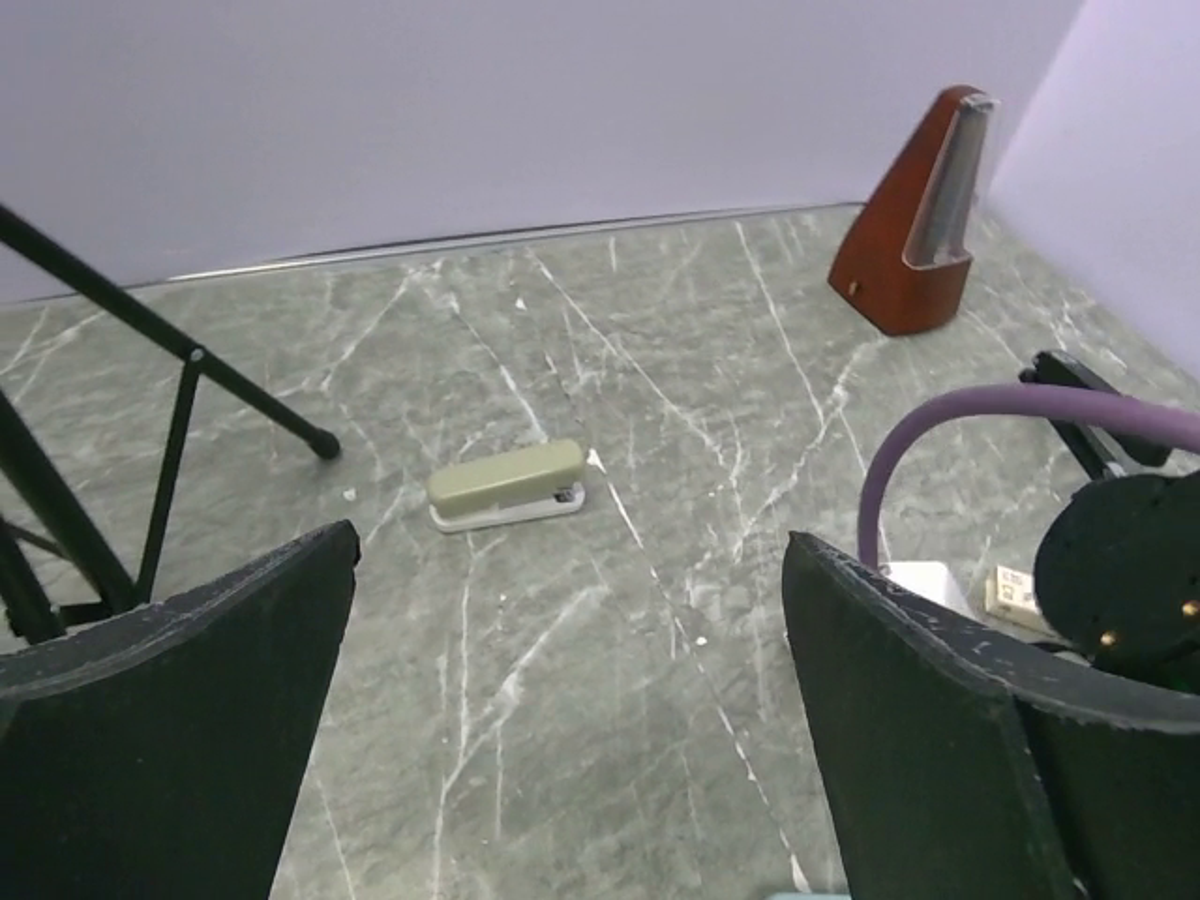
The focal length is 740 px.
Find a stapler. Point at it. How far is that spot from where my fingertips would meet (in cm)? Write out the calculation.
Where the fingertips would meet: pixel (568, 542), depth ≈ 14.9 cm
Stapler: pixel (531, 482), depth ≈ 48.1 cm
Ahead = object depth − fingertip depth = 48.1 − 14.9 = 33.2 cm
Right of the fingertips ≈ -3.7 cm
Down from the fingertips ≈ 0.1 cm
Distance = √(ahead² + right² + down²) = √(33.2² + (-3.7)² + 0.1²) = 33.4 cm
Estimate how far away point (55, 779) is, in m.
0.07
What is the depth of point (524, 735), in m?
0.41
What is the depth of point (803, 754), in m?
0.42
